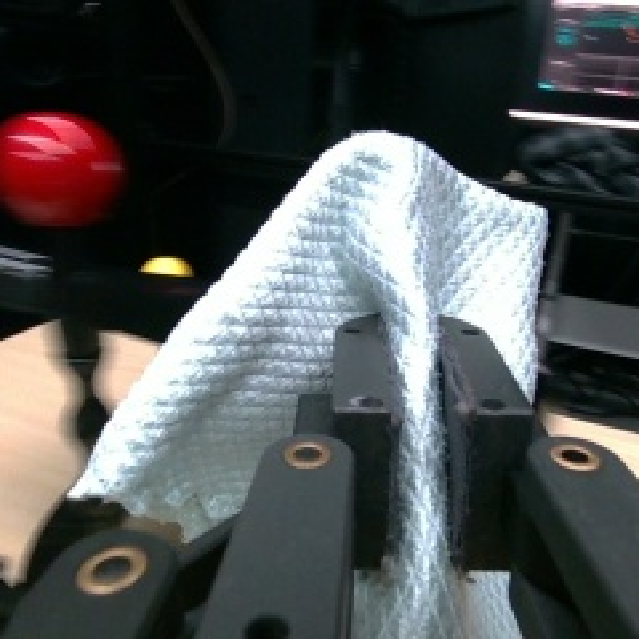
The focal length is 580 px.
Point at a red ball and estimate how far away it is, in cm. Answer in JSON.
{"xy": [51, 166], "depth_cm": 14.2}
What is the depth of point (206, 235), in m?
1.494
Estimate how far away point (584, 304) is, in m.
1.669
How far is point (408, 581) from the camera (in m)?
0.078
